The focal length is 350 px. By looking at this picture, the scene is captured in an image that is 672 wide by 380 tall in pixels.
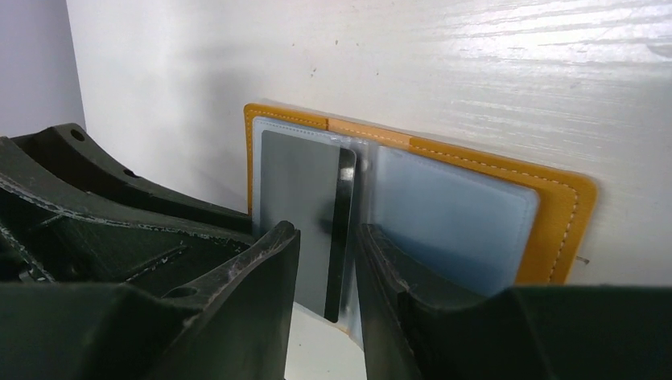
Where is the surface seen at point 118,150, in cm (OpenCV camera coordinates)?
(-24.9, -4.5, 39.2)

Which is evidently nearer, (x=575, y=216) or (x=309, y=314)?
(x=575, y=216)

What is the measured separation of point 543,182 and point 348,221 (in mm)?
75

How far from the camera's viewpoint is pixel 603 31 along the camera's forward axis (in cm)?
8.8

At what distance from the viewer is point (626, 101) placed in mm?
87

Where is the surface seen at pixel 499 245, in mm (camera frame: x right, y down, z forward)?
(52, 18, 110)

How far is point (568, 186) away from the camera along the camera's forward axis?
98 millimetres

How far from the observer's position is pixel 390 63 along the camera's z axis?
0.430 feet

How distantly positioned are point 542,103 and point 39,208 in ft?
0.62

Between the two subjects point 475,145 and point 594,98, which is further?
point 475,145

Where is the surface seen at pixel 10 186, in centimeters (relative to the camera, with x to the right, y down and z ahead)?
(-12.4, -0.1, 12.9)

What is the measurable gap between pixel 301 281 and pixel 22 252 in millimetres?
117

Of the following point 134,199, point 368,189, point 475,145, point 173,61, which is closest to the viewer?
point 475,145

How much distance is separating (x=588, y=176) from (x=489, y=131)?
0.03 metres

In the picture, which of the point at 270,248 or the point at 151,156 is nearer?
the point at 270,248

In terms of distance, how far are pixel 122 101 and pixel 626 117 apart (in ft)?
1.32

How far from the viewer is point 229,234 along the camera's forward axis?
0.552ft

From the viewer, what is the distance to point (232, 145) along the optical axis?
21.8 cm

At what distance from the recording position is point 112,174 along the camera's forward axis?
174 mm

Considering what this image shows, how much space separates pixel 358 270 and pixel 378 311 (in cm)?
5.2

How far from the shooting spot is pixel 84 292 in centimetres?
3.3

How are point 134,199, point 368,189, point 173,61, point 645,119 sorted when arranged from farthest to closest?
point 173,61
point 134,199
point 368,189
point 645,119

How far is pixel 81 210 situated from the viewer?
0.14m
